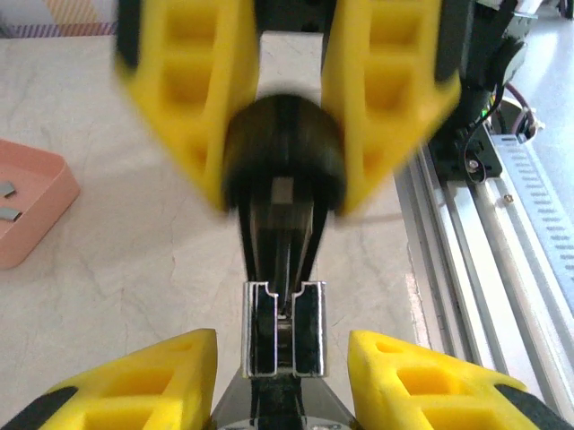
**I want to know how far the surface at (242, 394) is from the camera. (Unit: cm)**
7.0cm

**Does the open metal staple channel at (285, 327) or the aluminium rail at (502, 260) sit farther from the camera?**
the aluminium rail

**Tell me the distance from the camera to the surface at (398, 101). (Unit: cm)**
7.7cm

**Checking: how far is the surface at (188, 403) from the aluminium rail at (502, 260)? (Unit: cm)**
36.0cm

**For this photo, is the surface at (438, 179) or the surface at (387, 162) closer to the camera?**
the surface at (387, 162)

